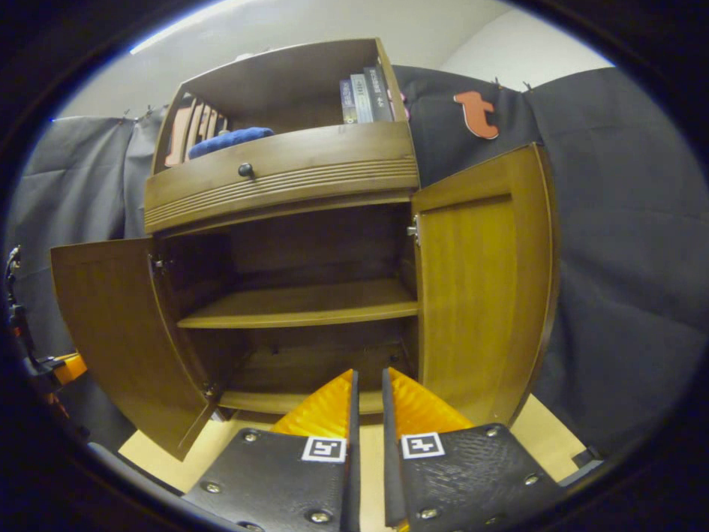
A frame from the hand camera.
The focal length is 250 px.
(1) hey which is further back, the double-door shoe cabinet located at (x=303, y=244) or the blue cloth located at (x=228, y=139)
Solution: the double-door shoe cabinet
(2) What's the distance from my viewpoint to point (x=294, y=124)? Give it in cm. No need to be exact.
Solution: 65 cm
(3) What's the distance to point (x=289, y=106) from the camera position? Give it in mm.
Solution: 637 mm
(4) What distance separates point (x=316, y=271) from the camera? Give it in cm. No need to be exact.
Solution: 70 cm
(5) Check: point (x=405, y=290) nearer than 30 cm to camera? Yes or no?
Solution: no
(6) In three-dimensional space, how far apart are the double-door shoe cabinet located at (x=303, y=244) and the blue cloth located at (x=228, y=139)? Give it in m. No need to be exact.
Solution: 0.40 m
